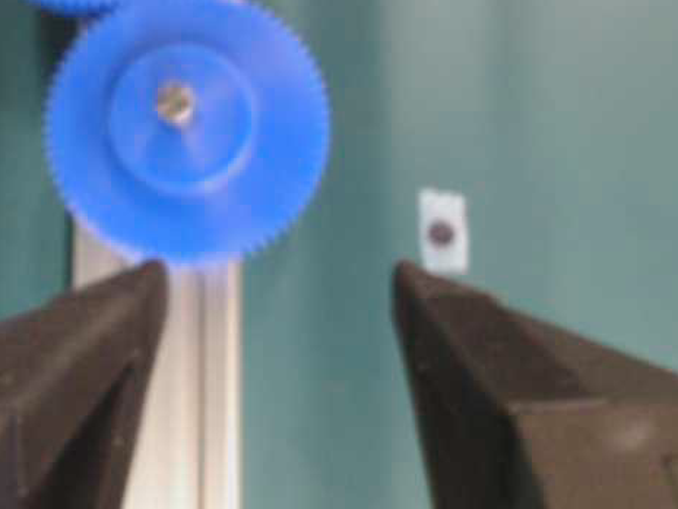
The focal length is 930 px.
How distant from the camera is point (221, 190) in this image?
31.5 centimetres

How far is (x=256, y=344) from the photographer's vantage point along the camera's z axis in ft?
1.157

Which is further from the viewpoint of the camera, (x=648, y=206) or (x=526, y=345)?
(x=648, y=206)

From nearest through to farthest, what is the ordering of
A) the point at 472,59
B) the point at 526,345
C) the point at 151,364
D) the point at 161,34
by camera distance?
the point at 526,345 → the point at 151,364 → the point at 161,34 → the point at 472,59

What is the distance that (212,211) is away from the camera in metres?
0.315

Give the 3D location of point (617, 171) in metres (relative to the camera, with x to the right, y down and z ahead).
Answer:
(0.111, -0.033, 0.376)

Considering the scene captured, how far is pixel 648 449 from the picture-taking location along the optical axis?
91mm

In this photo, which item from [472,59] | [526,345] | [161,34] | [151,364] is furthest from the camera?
[472,59]

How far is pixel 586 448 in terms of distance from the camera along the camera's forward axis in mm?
92

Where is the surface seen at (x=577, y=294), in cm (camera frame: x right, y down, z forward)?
(9.2, 1.5, 36.0)

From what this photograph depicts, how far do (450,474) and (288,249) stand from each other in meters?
0.236

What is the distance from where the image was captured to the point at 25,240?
1.195 ft

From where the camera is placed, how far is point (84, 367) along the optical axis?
0.115 metres

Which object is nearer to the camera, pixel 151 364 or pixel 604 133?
pixel 151 364

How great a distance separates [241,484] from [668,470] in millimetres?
267

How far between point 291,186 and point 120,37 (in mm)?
80

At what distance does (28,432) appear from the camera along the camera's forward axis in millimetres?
97

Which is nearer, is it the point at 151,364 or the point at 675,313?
the point at 151,364

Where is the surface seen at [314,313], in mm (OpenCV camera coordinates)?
(-9, 23, 357)

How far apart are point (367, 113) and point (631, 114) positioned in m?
0.108

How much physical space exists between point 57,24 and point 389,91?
0.478ft

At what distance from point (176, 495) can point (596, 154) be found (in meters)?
0.211

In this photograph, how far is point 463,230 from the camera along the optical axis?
36.8cm
